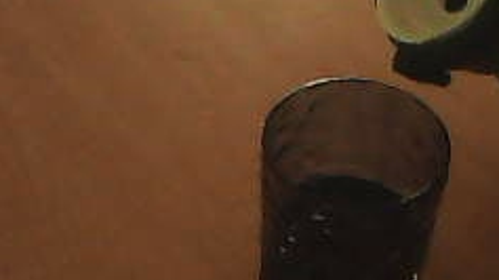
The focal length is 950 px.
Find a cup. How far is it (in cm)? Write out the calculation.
Pixel: (352, 146)
Opposite edges: (264, 221), (432, 221)
Size in the image = 432 − 264 = 168 px
True size ≈ 6.9 cm
Depth = focal length × true size / size in the image = 950 × 6.9 / 168 = 39.0 cm
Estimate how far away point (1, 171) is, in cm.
49.3
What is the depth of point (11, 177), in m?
0.490
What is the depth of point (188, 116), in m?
0.536
